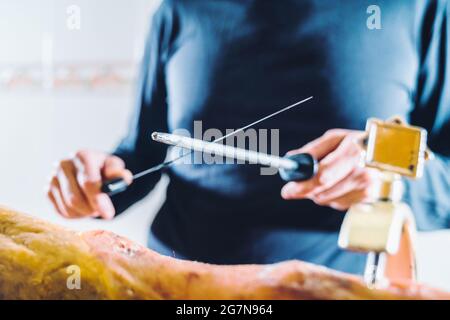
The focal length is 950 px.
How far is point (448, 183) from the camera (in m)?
1.24
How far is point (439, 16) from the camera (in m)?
1.24
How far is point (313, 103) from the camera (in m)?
1.26
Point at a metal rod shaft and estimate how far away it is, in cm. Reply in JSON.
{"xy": [225, 151], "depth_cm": 128.3}
